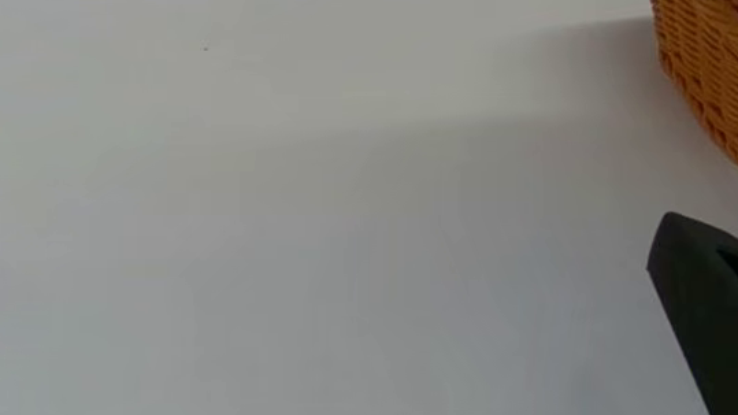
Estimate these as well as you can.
1. How far from the white table @ x=255, y=256 is the spot at x=638, y=104 (mm)? Answer in a sentence.
Measured in 3D, the distance from the spot at x=638, y=104 to the white table @ x=255, y=256 is 219 millimeters.
2. What's the range from the camera to the white table @ x=255, y=256 (mm)? Answer in a sentence.
The distance between the lens and the white table @ x=255, y=256 is 399 millimeters.
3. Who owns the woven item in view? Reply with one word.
Unknown
4. Compute the depth of the spot at x=638, y=104 in camera coordinates. [mm] Answer in a sentence.
The camera is separated from the spot at x=638, y=104 by 480 millimeters.
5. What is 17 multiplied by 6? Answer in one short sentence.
17 multiplied by 6 is 102.
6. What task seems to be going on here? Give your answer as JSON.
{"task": "unclear", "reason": "nothing is visibly being held, and only the edge of a basket is in view on a mostly empty surface"}
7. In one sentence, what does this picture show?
It shows a mostly bare, pale grey-white surface with part of an orange-brown woven basket in the top right corner and a black piece, probably your gripper's finger, at the right edge.
